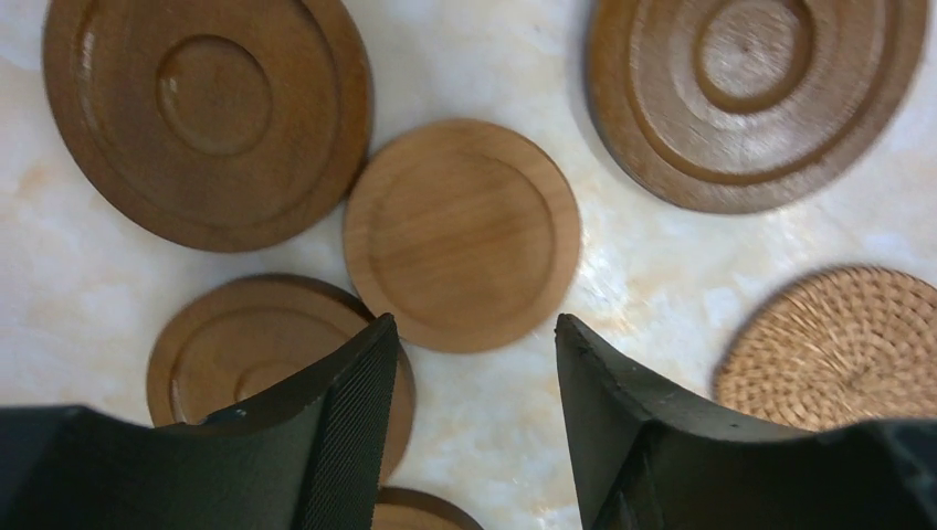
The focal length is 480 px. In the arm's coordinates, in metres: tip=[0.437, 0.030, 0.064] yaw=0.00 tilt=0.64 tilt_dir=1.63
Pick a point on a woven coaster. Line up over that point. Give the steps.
Woven coaster: at (828, 367)
Where the gripper would land: (480, 293)
Error right in the picture ≈ 0.143 m
Error up in the picture ≈ -0.032 m
Picture right, in the arm's axes = (cos(yaw), sin(yaw)) = (cos(0.00), sin(0.00)) = (1.000, 0.000)
Picture up, in the arm's axes = (-sin(yaw), cos(yaw)) = (0.000, 1.000)
Move = error right * picture right + error up * picture up = 0.143 * (1.000, 0.000) + (-0.032) * (0.000, 1.000) = (0.143, -0.032) m
New position = tip + move = (0.437, 0.030) + (0.143, -0.032) = (0.580, -0.002) m
Distance to move = sqrt(0.143^2 + (-0.032)^2) = 0.147 m
Lined up before the move (within 0.02 m)? 0.147 >= 0.02, so no
